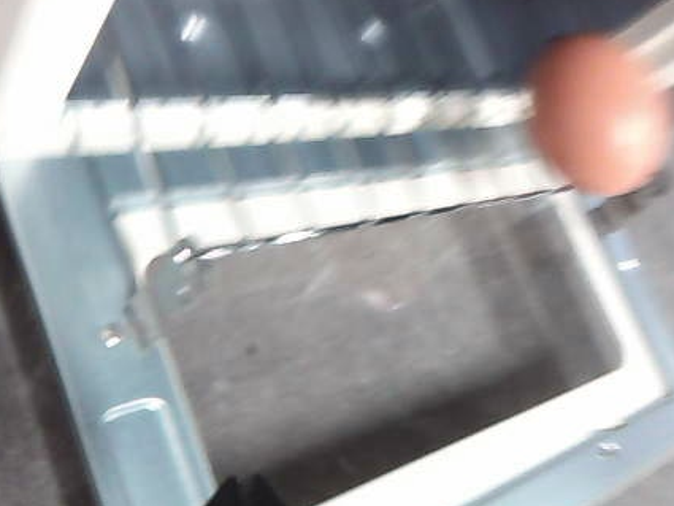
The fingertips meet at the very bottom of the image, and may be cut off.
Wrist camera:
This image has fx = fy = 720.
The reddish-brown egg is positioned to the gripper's right.
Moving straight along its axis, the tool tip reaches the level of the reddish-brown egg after 0.184 m.
